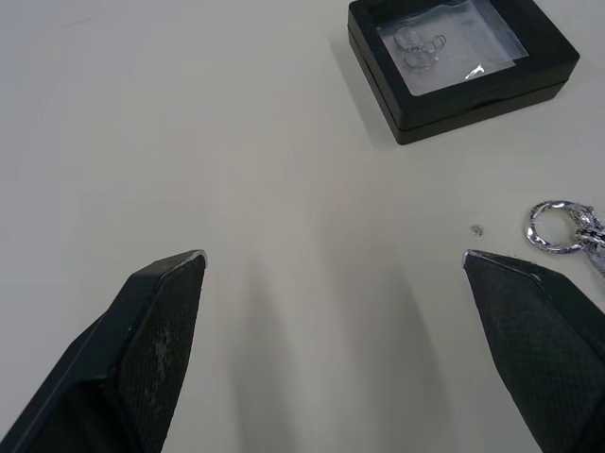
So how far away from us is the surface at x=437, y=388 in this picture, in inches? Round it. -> Around 4 in.
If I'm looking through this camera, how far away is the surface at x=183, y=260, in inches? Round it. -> Around 3 in.
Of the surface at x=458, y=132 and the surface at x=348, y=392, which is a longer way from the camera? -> The surface at x=458, y=132.
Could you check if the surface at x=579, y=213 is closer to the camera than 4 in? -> No.
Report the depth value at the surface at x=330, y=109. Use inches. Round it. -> Around 6 in.
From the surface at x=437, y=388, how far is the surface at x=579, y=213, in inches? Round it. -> Around 3 in.
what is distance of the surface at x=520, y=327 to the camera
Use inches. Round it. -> Around 3 in.
